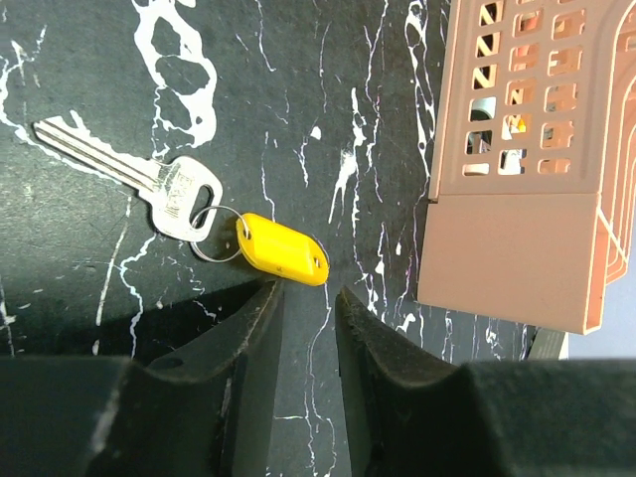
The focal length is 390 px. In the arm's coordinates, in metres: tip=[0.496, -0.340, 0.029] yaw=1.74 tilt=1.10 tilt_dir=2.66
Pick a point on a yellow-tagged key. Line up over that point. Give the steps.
Yellow-tagged key: at (274, 248)
Going straight down, the gripper lands at: (301, 289)
Gap right in the picture ≈ -0.014 m
Gap up in the picture ≈ 0.018 m
Picture right, in the arm's axes = (cos(yaw), sin(yaw)) = (cos(1.74), sin(1.74)) = (-0.168, 0.986)
Picture up, in the arm's axes = (-sin(yaw), cos(yaw)) = (-0.986, -0.168)
Move = gap right · picture right + gap up · picture up = -0.014 · (-0.168, 0.986) + 0.018 · (-0.986, -0.168) = (-0.015, -0.017) m
Target = tip + move = (0.496, -0.340) + (-0.015, -0.017) = (0.481, -0.357) m
Length of the move = √((-0.015)² + (-0.017)²) = 0.023 m
Already lined up (within 0.02 m)? 0.023 ≥ 0.02, so no
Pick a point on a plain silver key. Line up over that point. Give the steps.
Plain silver key: at (169, 186)
Going straight down, the gripper lands at: (301, 289)
Gap right in the picture ≈ -0.049 m
Gap up in the picture ≈ 0.038 m
Picture right, in the arm's axes = (cos(yaw), sin(yaw)) = (cos(1.74), sin(1.74)) = (-0.168, 0.986)
Picture up, in the arm's axes = (-sin(yaw), cos(yaw)) = (-0.986, -0.168)
Move = gap right · picture right + gap up · picture up = -0.049 · (-0.168, 0.986) + 0.038 · (-0.986, -0.168) = (-0.029, -0.055) m
Target = tip + move = (0.496, -0.340) + (-0.029, -0.055) = (0.467, -0.395) m
Length of the move = √((-0.029)² + (-0.055)²) = 0.062 m
Already lined up (within 0.02 m)? 0.062 ≥ 0.02, so no
